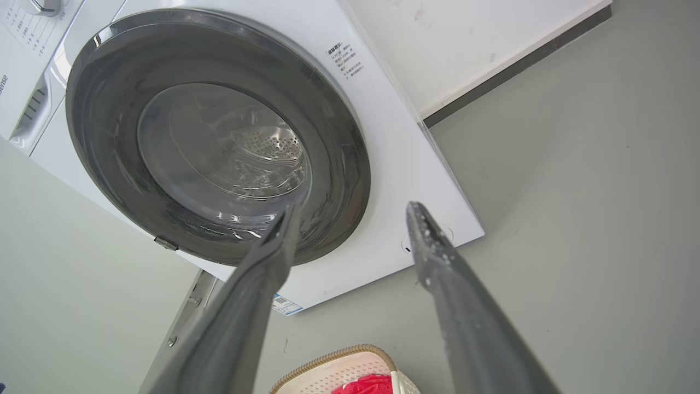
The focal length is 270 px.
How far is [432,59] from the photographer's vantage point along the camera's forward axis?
0.92m

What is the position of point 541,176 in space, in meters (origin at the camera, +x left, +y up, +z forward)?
(-0.463, 0.043, 0.634)

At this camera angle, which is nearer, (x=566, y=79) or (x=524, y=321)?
(x=524, y=321)

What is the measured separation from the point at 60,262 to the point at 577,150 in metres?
1.68

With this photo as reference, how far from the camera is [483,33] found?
0.86 m

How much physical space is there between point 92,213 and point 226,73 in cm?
120.5

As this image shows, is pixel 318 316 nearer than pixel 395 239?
No

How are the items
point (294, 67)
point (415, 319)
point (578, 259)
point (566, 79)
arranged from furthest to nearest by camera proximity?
point (566, 79) → point (415, 319) → point (578, 259) → point (294, 67)

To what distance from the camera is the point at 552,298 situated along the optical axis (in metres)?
0.47

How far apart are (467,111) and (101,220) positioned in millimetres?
1554

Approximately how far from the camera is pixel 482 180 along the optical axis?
29.21 inches

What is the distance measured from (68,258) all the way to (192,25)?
1.19 meters

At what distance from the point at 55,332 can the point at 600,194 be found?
162.2cm

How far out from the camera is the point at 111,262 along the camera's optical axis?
1098 millimetres

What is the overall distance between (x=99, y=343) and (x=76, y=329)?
9.8 centimetres

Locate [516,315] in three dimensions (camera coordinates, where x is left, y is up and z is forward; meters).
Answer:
(-0.308, -0.220, 0.483)

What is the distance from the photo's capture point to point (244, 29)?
0.31 m

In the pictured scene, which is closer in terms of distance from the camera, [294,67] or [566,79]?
[294,67]

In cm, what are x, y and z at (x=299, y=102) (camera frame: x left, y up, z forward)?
(6.5, 12.4, 36.4)

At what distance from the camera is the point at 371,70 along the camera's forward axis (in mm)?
376

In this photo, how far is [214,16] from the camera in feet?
1.00

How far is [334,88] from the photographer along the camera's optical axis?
34.5 centimetres

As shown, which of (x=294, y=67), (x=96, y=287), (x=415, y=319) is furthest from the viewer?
(x=96, y=287)
